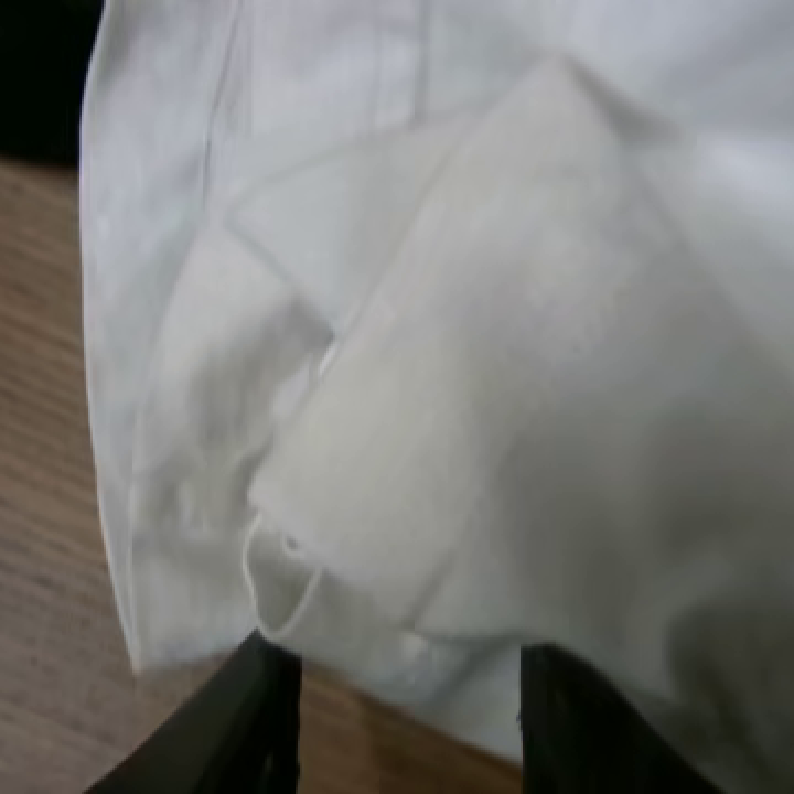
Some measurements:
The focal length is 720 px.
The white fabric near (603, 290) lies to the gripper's right.
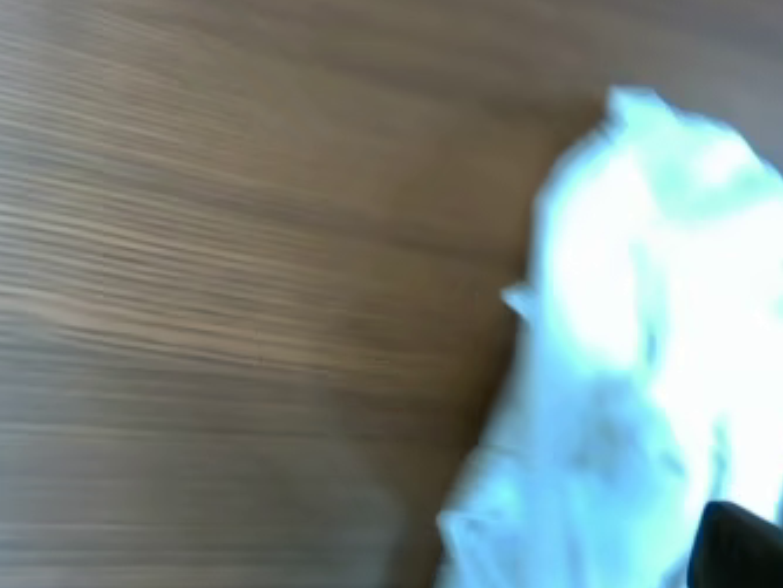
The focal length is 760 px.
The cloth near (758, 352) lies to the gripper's right.
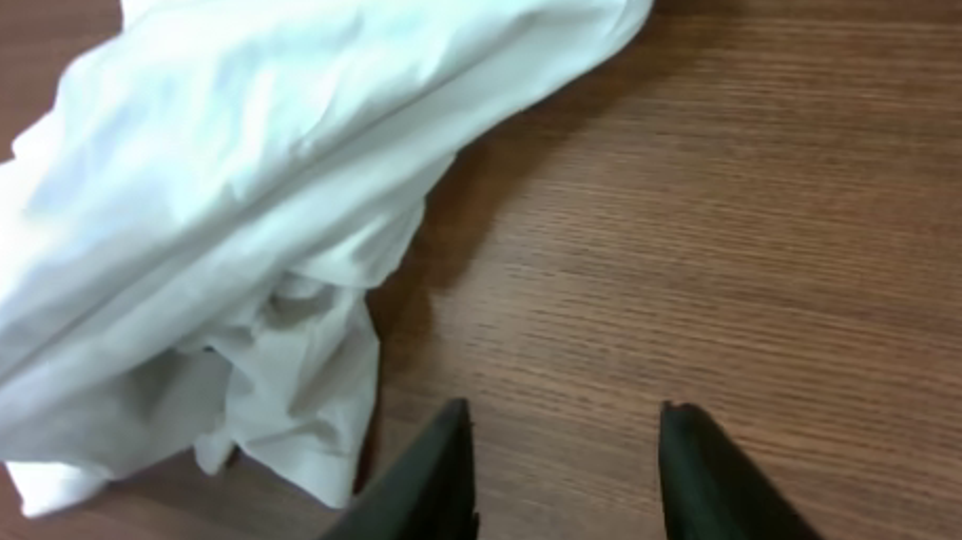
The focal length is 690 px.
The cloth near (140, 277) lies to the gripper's left.
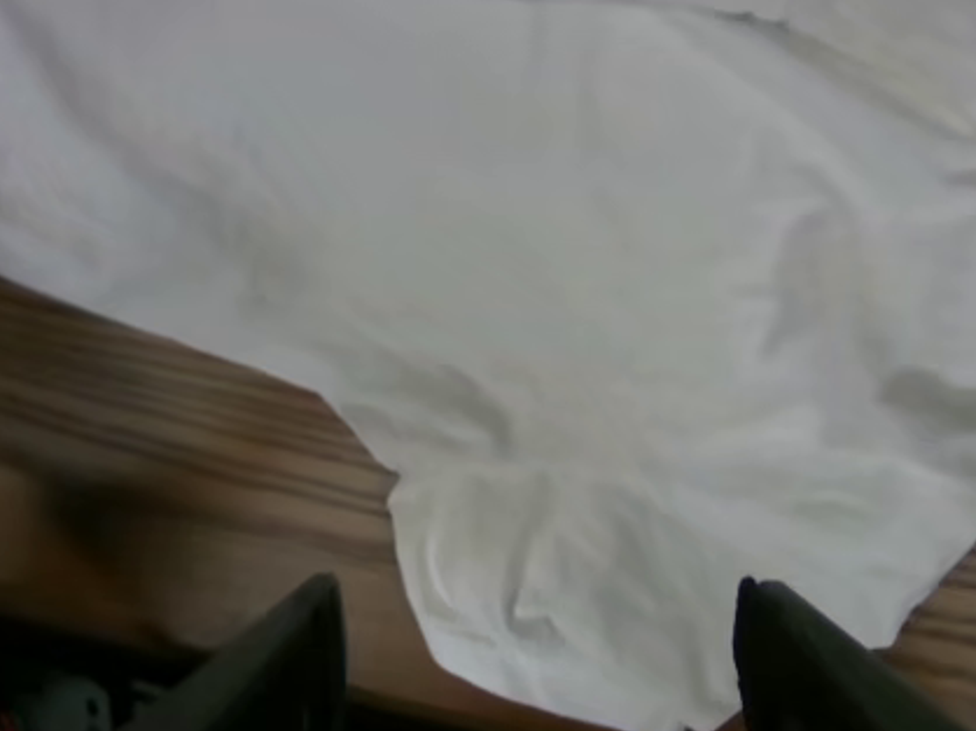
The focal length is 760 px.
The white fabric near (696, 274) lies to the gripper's right.
